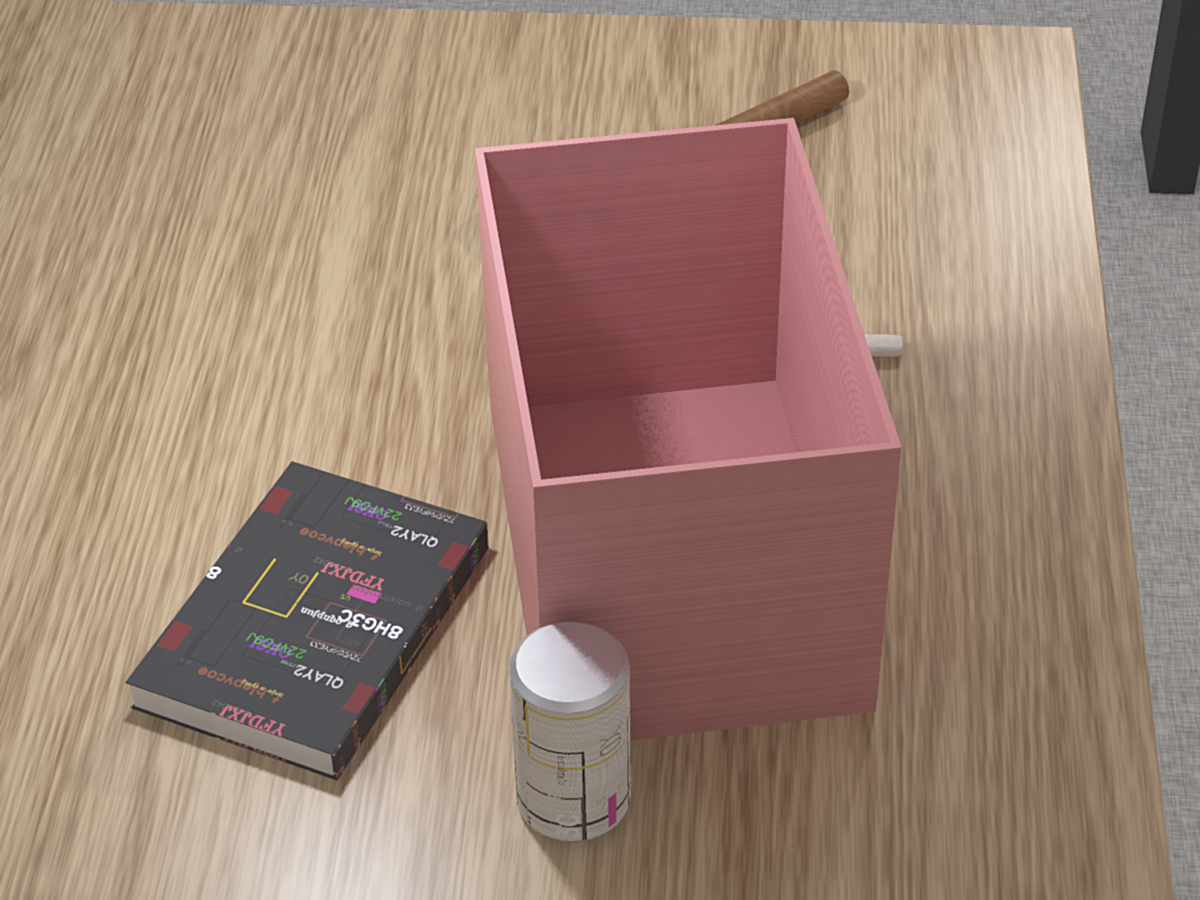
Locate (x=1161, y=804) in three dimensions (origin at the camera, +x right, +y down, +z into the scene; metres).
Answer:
(0.325, 0.205, 1.464)

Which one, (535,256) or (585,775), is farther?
(535,256)

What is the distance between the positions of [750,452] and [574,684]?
13.56 inches

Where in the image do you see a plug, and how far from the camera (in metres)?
(884, 345), 1.740 metres

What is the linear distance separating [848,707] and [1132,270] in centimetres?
178.6

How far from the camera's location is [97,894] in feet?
4.683

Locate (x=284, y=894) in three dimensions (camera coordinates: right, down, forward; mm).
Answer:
(-178, 251, 1426)

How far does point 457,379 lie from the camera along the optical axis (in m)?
1.734

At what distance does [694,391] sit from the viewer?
171.8 cm

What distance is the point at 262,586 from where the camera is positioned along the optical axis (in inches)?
61.57

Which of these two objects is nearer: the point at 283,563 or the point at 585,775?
the point at 585,775

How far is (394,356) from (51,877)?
0.472 meters

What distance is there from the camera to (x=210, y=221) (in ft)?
6.110

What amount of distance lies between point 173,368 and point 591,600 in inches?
18.24

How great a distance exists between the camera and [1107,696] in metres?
1.522

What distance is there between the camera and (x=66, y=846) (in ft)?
4.763

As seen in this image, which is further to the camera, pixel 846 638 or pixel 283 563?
pixel 283 563

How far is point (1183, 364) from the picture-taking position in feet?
9.999
